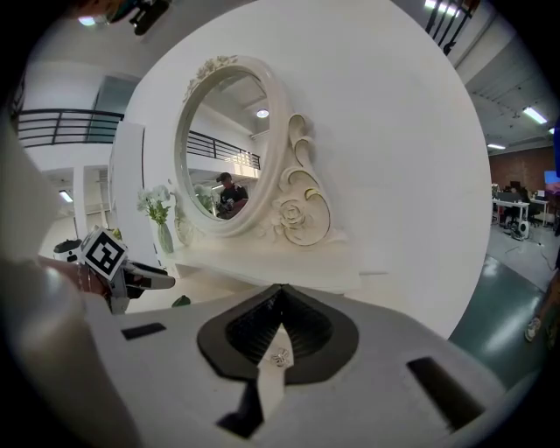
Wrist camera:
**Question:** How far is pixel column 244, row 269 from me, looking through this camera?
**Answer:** about 10.5in

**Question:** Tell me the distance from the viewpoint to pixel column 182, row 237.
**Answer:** about 20.0in

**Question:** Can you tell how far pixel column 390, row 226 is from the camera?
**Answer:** about 10.6in

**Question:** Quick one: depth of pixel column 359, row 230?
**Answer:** about 11.9in

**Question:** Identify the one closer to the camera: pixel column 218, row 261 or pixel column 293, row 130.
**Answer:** pixel column 293, row 130

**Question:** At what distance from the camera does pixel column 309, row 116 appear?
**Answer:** about 11.5in

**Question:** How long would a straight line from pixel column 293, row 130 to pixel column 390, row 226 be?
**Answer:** about 12.8in

